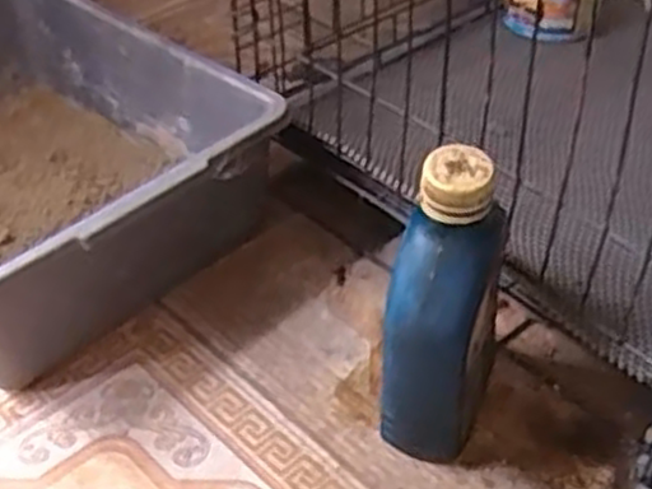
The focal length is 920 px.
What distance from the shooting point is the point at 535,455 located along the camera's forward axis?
0.609 metres

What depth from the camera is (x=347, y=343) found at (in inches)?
27.28

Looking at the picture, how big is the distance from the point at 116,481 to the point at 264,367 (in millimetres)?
136

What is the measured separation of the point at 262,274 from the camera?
755 millimetres

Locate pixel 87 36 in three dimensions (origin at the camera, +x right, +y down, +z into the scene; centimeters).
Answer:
(-22.6, -19.7, 87.9)

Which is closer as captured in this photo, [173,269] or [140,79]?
[173,269]

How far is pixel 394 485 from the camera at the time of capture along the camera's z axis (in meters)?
0.594

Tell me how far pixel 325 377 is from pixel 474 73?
429mm

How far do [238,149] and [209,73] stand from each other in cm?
11.4

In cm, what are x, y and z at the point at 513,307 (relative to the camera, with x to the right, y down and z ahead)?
(14.6, 4.9, 70.9)

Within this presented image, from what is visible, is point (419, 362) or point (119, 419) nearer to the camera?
point (419, 362)

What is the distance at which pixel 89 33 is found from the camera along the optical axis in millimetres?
873

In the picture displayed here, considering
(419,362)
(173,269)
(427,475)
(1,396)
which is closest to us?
(419,362)

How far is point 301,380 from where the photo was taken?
665mm

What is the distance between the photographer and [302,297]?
73.3cm

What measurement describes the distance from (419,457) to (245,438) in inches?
4.74

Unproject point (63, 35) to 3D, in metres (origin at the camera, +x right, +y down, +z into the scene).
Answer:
(-0.256, -0.204, 0.905)

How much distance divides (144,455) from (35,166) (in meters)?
0.354

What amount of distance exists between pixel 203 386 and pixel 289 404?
6.6 centimetres

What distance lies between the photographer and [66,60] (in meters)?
0.924

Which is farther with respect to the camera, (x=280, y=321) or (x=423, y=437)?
(x=280, y=321)

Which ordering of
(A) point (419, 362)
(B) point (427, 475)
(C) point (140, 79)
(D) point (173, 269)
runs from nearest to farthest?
(A) point (419, 362) < (B) point (427, 475) < (D) point (173, 269) < (C) point (140, 79)

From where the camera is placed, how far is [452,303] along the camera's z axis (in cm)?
52.4
